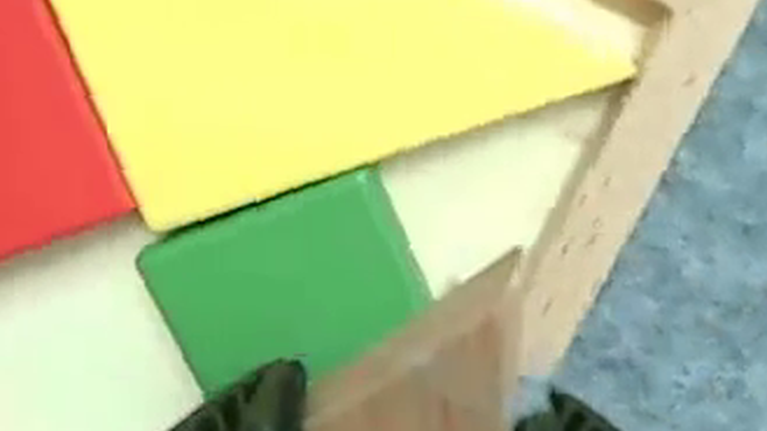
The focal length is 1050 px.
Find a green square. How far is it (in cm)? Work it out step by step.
Pixel: (304, 276)
Opposite edges: (176, 334), (406, 238)
Apparent size = √((406 − 176)² + (334 − 238)²) = 249 px
Physical size ≈ 3.5 cm
Distance = focal length × physical size ÷ apparent size = 1050 × 3.5 ÷ 249 = 14.8 cm
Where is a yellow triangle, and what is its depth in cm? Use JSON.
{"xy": [278, 31], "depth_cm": 13.5}
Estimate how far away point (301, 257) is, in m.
0.143
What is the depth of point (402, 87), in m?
0.136
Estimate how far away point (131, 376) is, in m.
0.159
